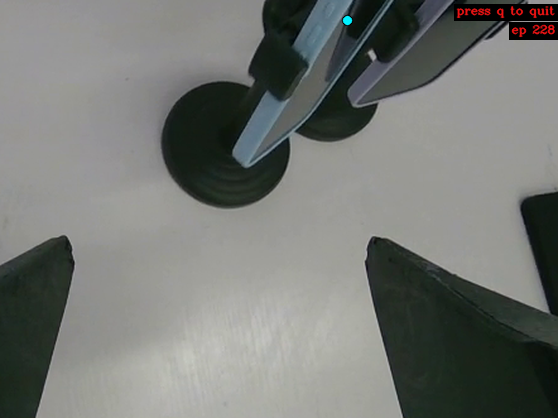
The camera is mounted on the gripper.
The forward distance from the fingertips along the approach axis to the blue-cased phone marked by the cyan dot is 4 inches.
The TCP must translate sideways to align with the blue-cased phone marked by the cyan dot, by 2 inches right.
